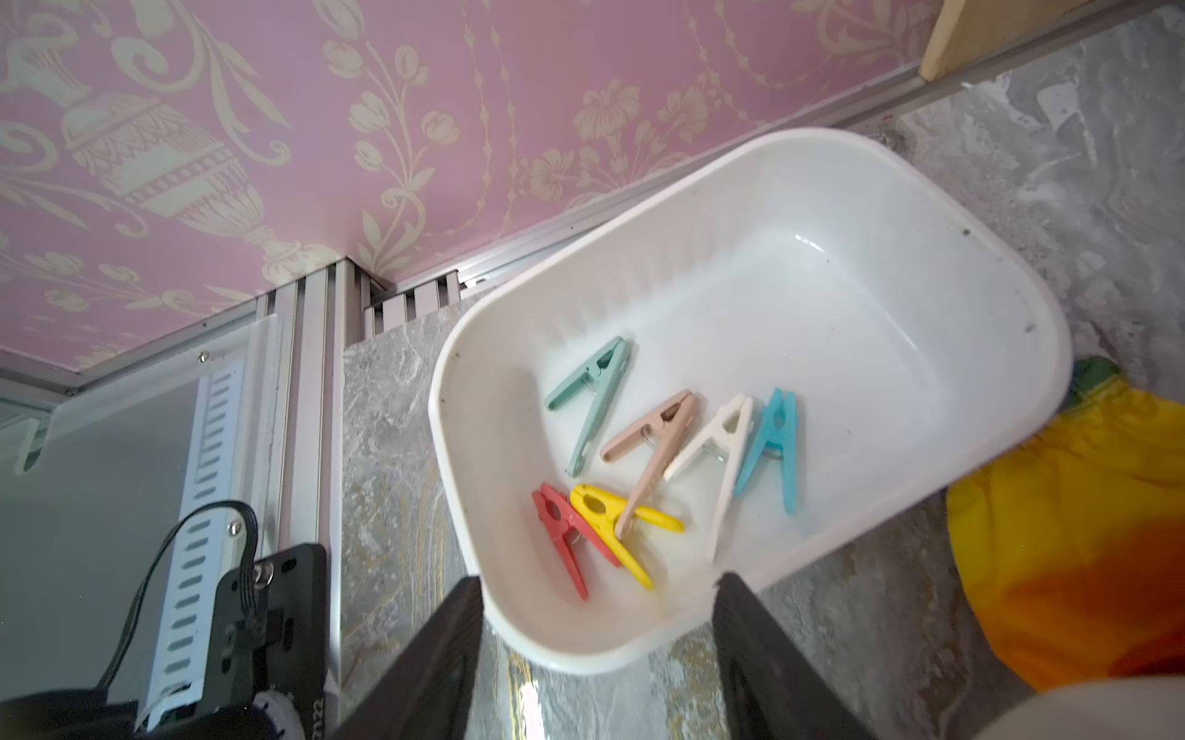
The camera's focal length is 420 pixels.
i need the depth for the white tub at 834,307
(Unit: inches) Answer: 9.2 inches.
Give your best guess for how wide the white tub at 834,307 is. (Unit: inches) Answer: 6.4 inches.
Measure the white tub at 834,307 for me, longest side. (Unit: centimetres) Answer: 24.7 centimetres.
